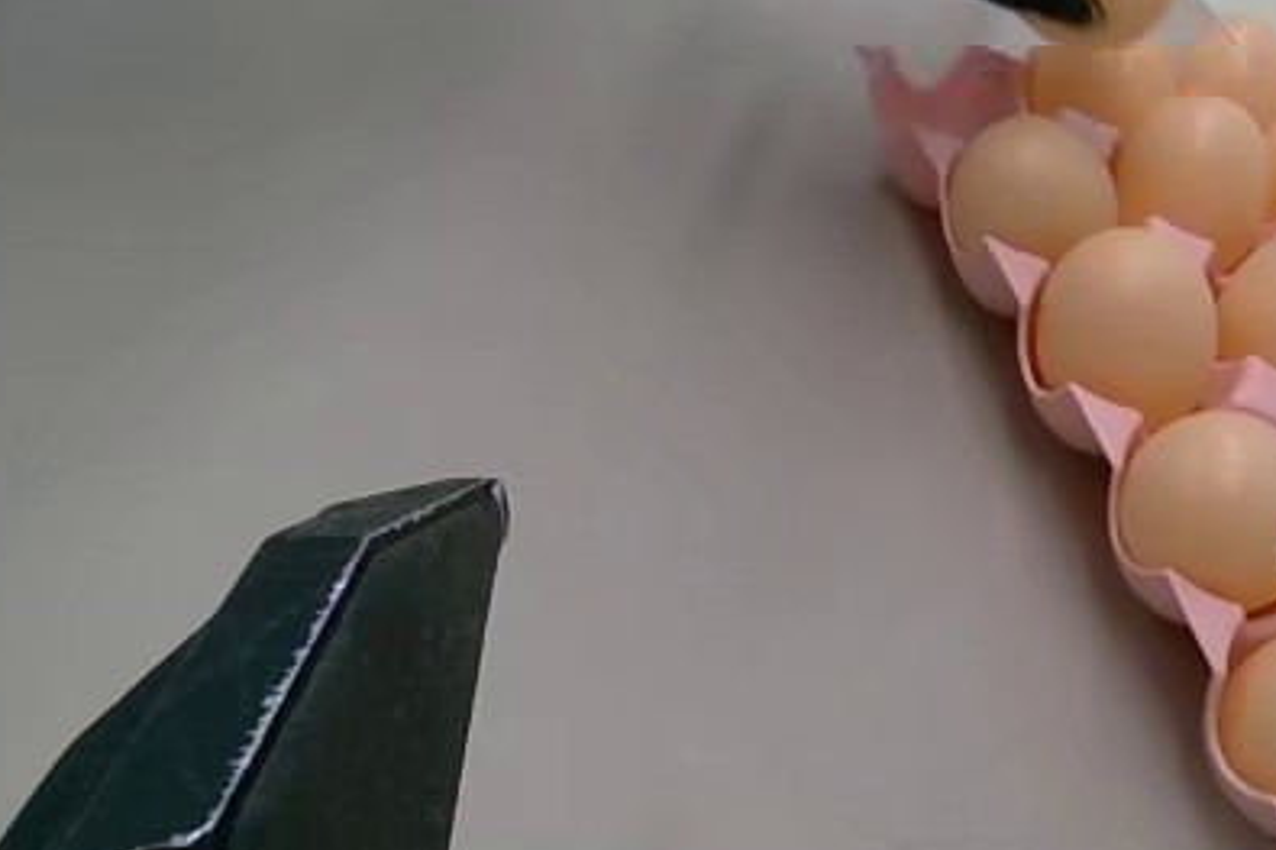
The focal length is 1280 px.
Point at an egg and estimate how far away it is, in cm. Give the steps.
Location: (1209, 492)
Edges: (1187, 578), (1255, 417)
Span in pixels = sqrt((1255 - 1187)^2 + (578 - 417)^2) = 175 px
True span: about 3.5 cm
Depth = focal length * true span / span in pixels = 1280 * 3.5 / 175 = 25.6 cm
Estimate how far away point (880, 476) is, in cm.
27.8
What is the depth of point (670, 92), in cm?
34.5
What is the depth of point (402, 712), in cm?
7.8
